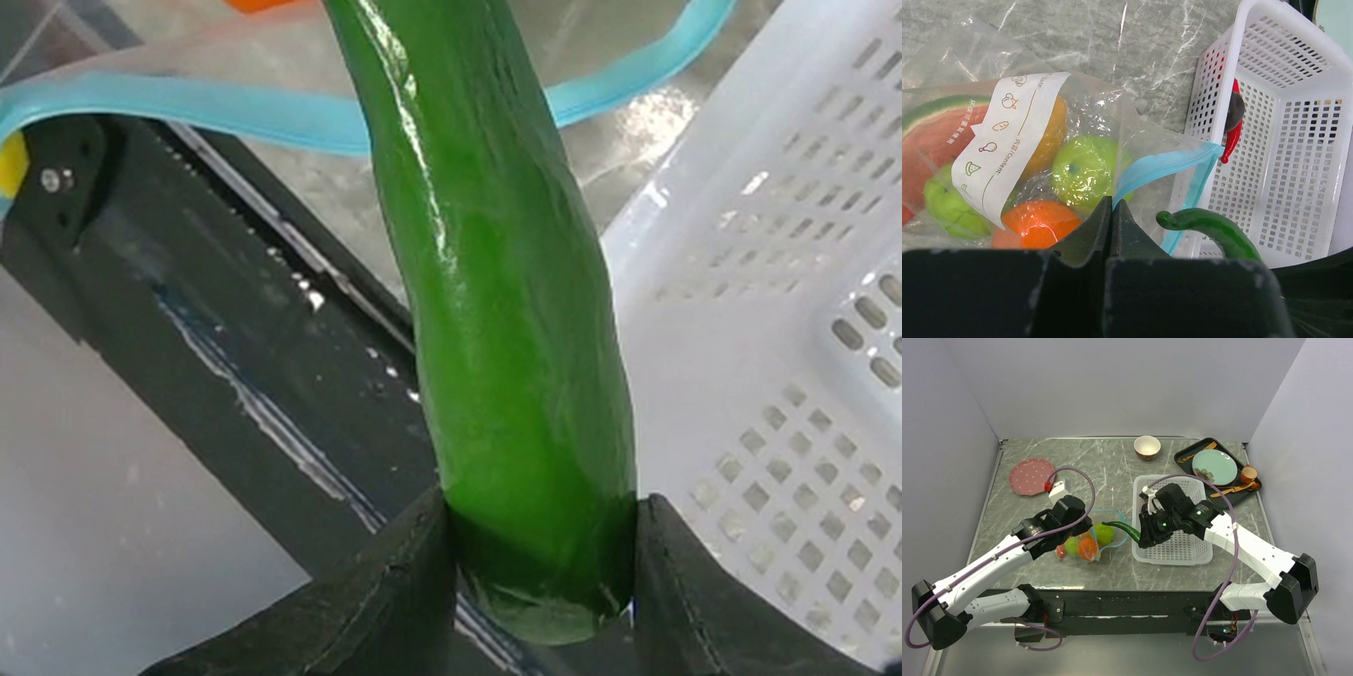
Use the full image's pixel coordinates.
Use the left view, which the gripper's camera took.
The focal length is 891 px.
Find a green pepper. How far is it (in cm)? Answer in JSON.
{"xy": [491, 244], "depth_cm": 11.6}
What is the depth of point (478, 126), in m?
0.113
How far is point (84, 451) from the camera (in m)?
0.464
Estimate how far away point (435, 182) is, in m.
0.114
